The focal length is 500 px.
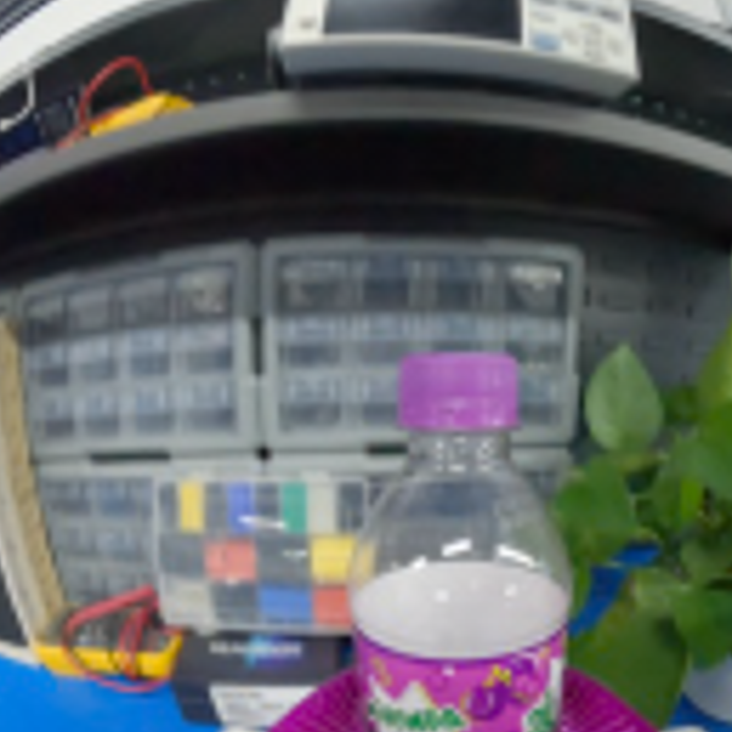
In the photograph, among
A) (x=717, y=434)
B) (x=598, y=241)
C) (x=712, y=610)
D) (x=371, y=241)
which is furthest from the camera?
(x=598, y=241)

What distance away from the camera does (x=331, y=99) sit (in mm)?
267

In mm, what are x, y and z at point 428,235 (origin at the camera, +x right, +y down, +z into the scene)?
(67, -153, 561)

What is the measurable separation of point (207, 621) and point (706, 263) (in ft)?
2.387

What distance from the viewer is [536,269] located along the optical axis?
410mm

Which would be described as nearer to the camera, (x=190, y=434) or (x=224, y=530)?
(x=224, y=530)

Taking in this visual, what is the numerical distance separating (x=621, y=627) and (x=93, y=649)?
442 millimetres

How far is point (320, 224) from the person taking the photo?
56.2 centimetres

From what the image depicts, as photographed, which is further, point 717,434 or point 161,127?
point 161,127

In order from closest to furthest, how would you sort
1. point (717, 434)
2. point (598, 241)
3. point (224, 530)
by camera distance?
point (717, 434) < point (224, 530) < point (598, 241)

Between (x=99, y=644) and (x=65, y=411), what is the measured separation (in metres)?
0.227

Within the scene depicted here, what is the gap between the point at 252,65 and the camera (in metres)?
0.550

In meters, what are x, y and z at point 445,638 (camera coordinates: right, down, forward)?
(0.015, 0.054, 0.088)

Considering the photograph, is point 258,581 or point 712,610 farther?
point 258,581

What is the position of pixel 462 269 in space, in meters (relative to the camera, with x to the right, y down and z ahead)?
(0.079, -0.084, 0.415)

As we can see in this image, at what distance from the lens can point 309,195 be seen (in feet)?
1.758

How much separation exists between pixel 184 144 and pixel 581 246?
0.467 metres

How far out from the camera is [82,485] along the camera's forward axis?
1.452 feet

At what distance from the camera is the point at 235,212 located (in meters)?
0.564

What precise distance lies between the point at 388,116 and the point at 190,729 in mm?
466

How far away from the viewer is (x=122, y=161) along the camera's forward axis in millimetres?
294

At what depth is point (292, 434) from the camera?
42.5cm
